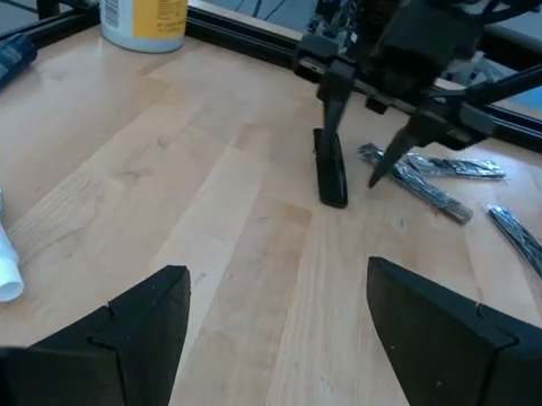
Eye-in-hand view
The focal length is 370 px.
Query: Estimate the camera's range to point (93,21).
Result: From the viewpoint of this photo, point (93,21) is 18.8 inches away.
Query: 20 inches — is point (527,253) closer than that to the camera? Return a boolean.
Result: True
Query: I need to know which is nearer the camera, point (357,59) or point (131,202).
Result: Looking at point (357,59) and point (131,202), the camera sits closer to point (131,202).
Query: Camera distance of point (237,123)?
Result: From the viewpoint of this photo, point (237,123) is 15.3 inches away.
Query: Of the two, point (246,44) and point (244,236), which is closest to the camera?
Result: From the camera's viewpoint, the closer of point (246,44) and point (244,236) is point (244,236).
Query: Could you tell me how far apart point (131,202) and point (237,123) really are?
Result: Taking depth into account, point (131,202) and point (237,123) are 6.4 inches apart.
